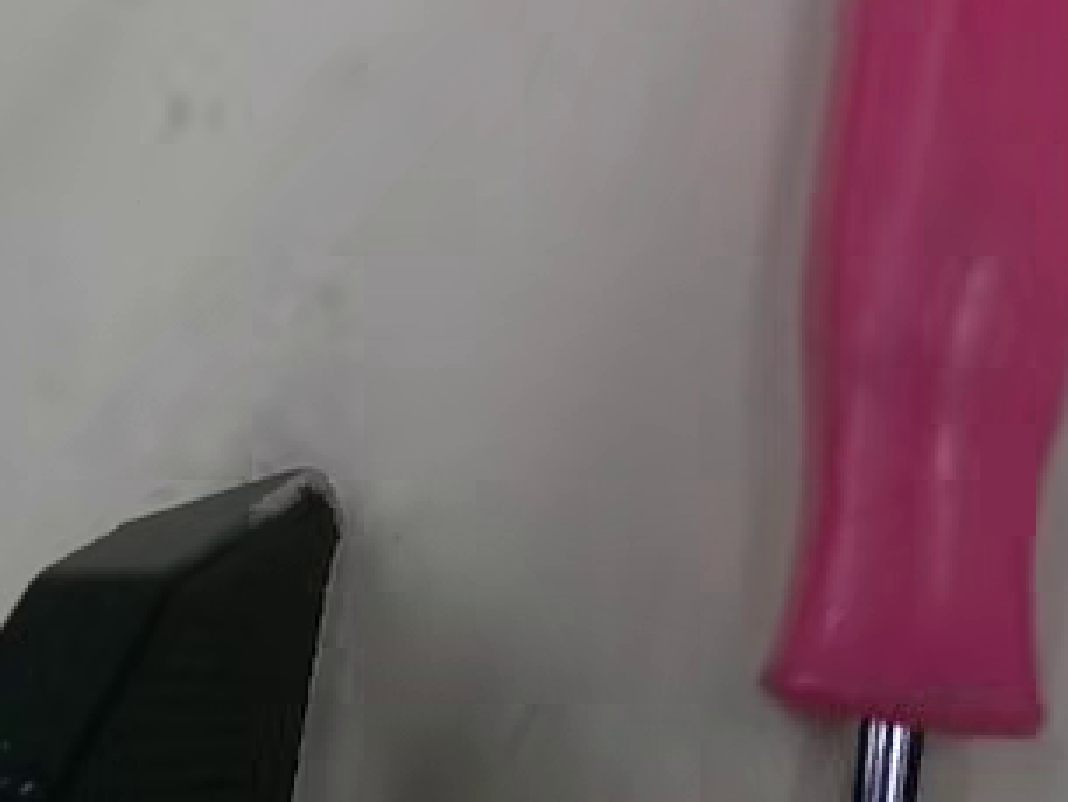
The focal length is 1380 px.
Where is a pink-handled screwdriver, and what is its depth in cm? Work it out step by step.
Pixel: (964, 180)
Edges: (809, 414), (1049, 440)
Size in the image = sqrt((1049 - 809)**2 + (440 - 414)**2) = 241 px
Physical size ~ 1.7 cm
Distance from the camera = focal length * physical size / size in the image = 1380 * 1.7 / 241 = 9.7 cm
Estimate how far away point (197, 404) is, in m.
0.106
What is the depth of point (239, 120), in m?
0.112
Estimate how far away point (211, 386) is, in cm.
10.7
